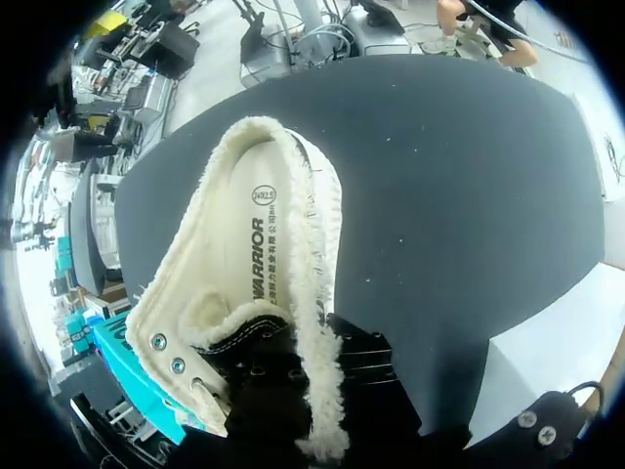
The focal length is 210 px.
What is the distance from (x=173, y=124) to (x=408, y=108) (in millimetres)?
1770

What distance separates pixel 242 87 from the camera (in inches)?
38.30

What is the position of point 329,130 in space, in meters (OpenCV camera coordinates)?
(0.011, -0.122, 0.205)

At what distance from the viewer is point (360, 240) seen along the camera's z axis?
0.212 meters

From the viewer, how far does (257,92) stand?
0.219 metres

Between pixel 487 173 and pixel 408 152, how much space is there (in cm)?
10.3

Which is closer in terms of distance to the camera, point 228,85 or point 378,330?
point 378,330

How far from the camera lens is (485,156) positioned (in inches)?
6.59

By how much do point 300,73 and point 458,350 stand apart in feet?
1.368

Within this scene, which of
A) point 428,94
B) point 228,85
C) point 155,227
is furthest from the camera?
point 228,85

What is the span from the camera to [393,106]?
0.186m

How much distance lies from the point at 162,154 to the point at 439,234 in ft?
1.470

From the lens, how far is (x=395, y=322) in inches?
8.40

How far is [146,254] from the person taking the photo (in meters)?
0.304

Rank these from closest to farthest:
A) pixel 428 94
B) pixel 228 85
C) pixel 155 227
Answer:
pixel 428 94
pixel 155 227
pixel 228 85

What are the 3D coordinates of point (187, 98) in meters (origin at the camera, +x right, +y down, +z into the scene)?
(-1.053, -1.139, 1.090)

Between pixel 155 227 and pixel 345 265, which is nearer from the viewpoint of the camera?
pixel 345 265

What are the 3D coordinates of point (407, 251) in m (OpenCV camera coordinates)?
(0.092, 0.011, 0.203)

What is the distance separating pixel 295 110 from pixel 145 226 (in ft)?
1.153

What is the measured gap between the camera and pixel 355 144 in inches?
7.93

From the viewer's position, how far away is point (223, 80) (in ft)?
3.306

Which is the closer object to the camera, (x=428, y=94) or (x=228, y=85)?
(x=428, y=94)

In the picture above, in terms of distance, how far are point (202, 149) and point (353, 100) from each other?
21.8 cm
